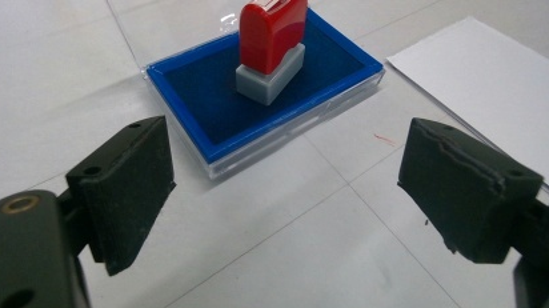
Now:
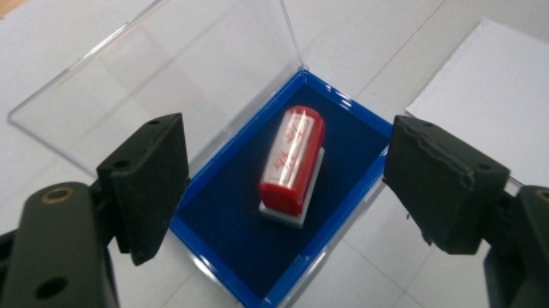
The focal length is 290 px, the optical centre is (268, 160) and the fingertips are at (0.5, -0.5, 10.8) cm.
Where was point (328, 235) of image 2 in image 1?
[289, 115]
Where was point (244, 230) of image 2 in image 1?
[218, 96]
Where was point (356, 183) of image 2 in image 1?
[326, 86]
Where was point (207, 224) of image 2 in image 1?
[186, 86]
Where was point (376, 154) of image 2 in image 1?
[349, 72]
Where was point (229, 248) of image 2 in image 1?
[200, 105]
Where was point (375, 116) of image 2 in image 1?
[355, 46]
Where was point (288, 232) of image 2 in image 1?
[256, 106]
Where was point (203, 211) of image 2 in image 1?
[186, 77]
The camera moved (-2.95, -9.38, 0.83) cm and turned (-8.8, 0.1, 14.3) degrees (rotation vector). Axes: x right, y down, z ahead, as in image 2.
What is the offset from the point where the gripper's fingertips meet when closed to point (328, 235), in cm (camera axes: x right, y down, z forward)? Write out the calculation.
Match in image 1: (289, 115)
Lens distortion: small
Without the rotation = (289, 115) rotated by (8.8, -0.1, -14.3) degrees = (271, 64)
Shift in y = 64 - 235 = -171 px
Pixels from centre = 64 - 160 = -96 px
Depth = (focal length · move down - pixels from centre · move ahead) / shift = (290 · (-9.38) - (-96) · 0.83) / (-171) = (-2720.2 - (-79.68)) / (-171) = -2640.52 / (-171) = 15.4 cm
Right of the camera = (x - centre x) · depth / focal length = (328 - 268) · 15.4 / 290 = 3.2 cm
Down from the camera = (y - centre y) · depth / focal length = (235 - 160) · 15.4 / 290 = 4.0 cm
From the fingertips = (right, down, depth) - fingertips = (3.2, 4.0, 15.4) - (0.5, -0.5, 10.8) = (2.7, 4.5, 4.6) cm
Between the fingers? no
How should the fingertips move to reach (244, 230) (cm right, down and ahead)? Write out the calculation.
Match in image 1: (218, 96)
Lens distortion: small
Without the rotation = (218, 96) rotated by (8.8, -0.1, -14.3) degrees = (195, 63)
Shift in y = 63 - 230 = -167 px
Pixels from centre = 63 - 160 = -97 px
Depth = (focal length · move down - pixels from centre · move ahead) / shift = (290 · (-9.38) - (-97) · 0.83) / (-167) = (-2720.2 - (-80.51)) / (-167) = -2639.69 / (-167) = 15.8 cm
Right of the camera = (x - centre x) · depth / focal length = (244 - 268) · 15.8 / 290 = -1.3 cm
Down from the camera = (y - centre y) · depth / focal length = (230 - 160) · 15.8 / 290 = 3.8 cm
From the fingertips = (right, down, depth) - fingertips = (-1.3, 3.8, 15.8) - (0.5, -0.5, 10.8) = (-1.8, 4.3, 5.0) cm
Between the fingers? no
